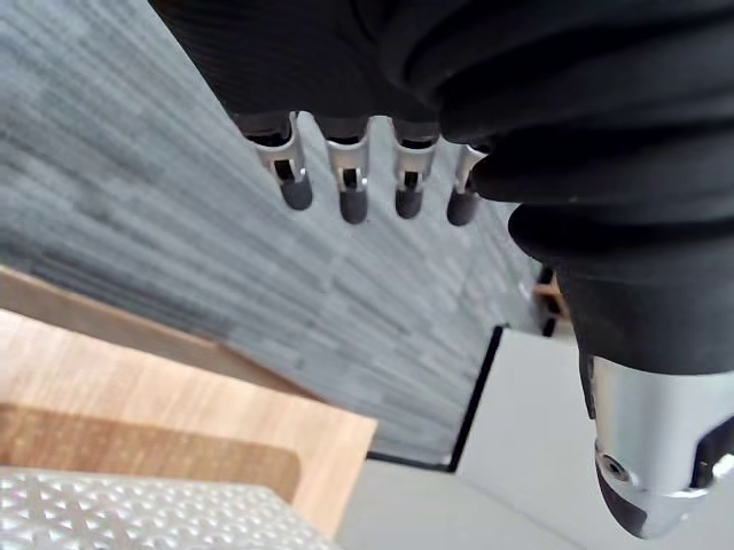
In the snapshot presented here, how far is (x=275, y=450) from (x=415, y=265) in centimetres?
86.1

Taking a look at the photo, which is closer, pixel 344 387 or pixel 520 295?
pixel 344 387

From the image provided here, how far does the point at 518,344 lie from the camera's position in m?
1.482

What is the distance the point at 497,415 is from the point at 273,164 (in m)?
1.479

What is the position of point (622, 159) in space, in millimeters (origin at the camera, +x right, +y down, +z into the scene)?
(31, -16, 44)

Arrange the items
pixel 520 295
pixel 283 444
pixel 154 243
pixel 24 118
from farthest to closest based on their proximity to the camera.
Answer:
pixel 520 295
pixel 154 243
pixel 24 118
pixel 283 444

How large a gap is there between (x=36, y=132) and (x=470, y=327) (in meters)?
1.313

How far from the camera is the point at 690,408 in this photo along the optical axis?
7.7cm

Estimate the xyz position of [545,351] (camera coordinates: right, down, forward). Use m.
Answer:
(0.685, 0.261, 1.409)

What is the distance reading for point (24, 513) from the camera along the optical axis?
0.121 m

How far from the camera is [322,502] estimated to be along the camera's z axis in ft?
0.988

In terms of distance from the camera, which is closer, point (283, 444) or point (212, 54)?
point (212, 54)

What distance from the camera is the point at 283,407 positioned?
0.858ft

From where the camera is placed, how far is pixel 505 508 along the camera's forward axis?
1.173m

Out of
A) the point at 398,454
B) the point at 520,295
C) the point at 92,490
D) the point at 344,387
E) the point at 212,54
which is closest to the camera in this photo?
the point at 212,54

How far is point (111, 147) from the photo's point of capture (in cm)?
50.3

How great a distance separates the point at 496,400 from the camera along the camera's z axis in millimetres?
1431

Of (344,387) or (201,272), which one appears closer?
(201,272)

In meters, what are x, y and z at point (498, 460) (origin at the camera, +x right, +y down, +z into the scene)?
(0.467, 0.663, 1.331)

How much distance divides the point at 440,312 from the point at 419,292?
16.0 cm

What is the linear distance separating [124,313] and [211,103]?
14.79 inches

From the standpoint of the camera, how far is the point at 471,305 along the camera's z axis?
1.385m

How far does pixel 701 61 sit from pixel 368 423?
0.340m
